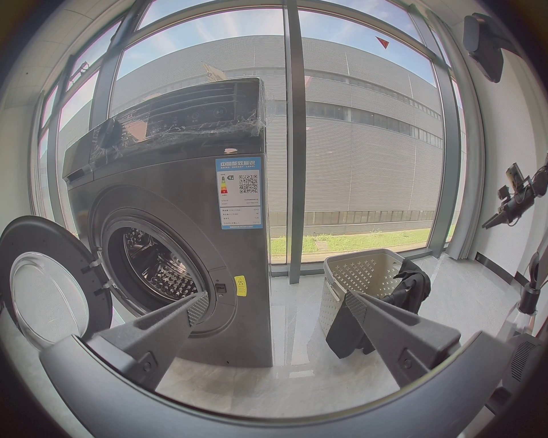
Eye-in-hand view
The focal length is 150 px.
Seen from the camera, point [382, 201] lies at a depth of 0.829 m.
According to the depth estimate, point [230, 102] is 0.151 m from the camera.
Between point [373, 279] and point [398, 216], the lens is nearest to point [373, 279].
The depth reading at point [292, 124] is 0.620 m.
